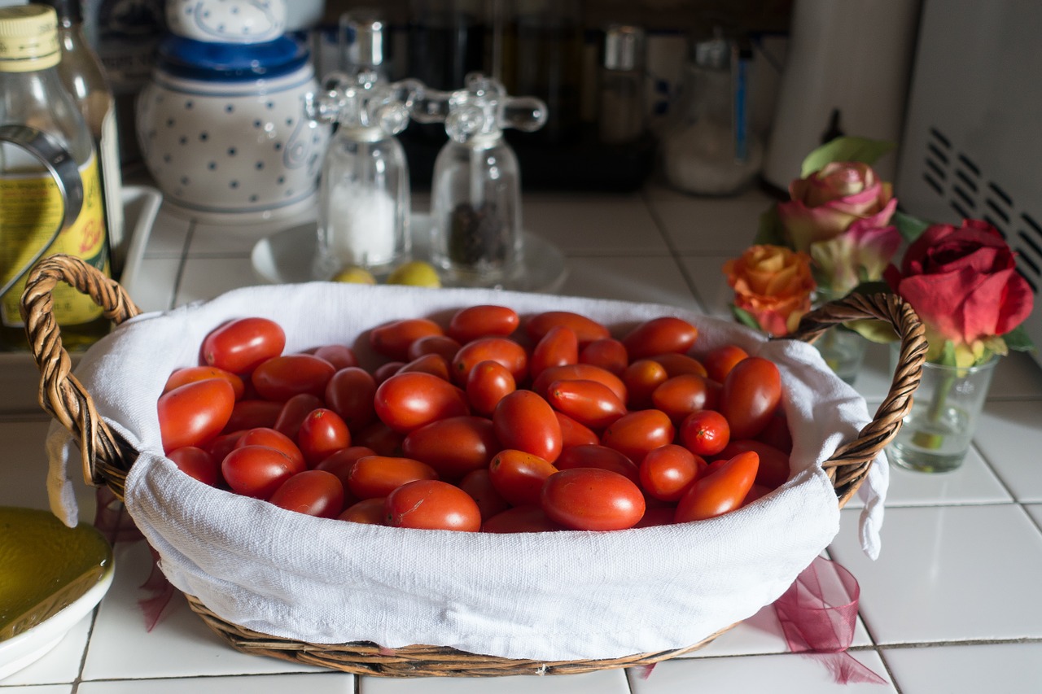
How long is the white plate at pixel [304, 243] physically? Tell me briefly.
About 19.5 cm.
